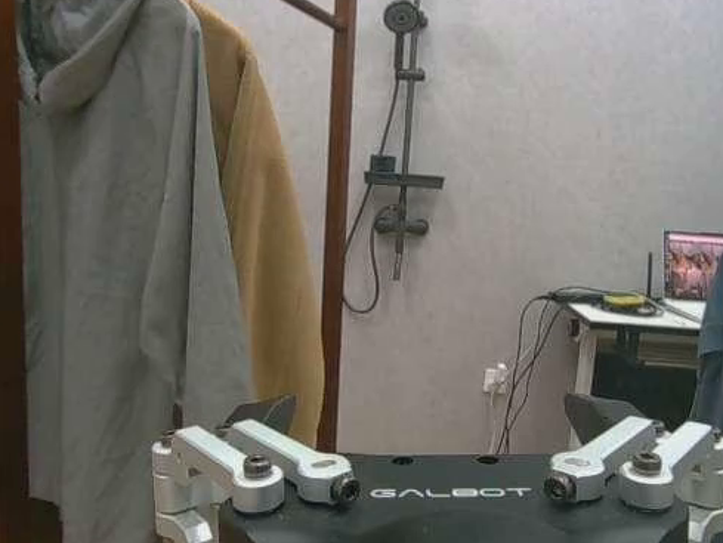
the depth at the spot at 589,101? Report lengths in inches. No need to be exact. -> 78 in
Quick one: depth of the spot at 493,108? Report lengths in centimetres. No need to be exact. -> 203 cm
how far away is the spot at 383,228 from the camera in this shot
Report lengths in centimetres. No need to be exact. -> 208 cm
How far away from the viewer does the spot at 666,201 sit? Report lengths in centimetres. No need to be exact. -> 200 cm
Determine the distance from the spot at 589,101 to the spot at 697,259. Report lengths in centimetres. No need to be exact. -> 65 cm
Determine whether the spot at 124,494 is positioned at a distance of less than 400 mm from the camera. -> No
